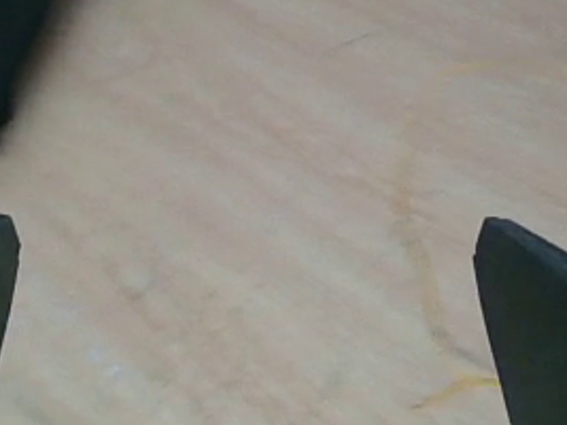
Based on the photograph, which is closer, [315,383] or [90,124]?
[315,383]

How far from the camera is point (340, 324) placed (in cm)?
42.5

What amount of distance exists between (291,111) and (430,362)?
170 millimetres

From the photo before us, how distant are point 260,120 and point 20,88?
182 mm

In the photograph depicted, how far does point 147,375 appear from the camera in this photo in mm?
442

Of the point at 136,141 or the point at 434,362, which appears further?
the point at 136,141

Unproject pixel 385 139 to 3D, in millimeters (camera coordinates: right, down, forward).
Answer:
(57, -41, 465)

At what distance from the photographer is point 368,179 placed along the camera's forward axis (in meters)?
0.457

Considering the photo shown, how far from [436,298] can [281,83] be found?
166mm

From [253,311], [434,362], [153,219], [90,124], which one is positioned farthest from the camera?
[90,124]

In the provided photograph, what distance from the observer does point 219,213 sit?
0.475 meters

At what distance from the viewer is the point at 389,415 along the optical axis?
0.399 m

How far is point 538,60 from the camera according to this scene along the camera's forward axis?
18.06 inches

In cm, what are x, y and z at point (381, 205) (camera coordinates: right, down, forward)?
(5.2, -0.5, 44.8)

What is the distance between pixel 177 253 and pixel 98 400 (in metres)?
0.088

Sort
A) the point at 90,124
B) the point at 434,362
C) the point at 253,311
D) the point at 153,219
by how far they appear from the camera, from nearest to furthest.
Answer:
the point at 434,362 < the point at 253,311 < the point at 153,219 < the point at 90,124

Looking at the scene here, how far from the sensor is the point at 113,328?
0.460 m

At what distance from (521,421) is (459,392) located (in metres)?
0.271

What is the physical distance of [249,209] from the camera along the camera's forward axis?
1.541 feet

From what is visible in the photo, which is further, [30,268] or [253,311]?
[30,268]

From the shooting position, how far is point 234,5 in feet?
1.780

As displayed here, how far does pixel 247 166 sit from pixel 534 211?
0.161 metres

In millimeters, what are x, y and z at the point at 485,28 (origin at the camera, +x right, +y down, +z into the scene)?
(117, -107, 478)
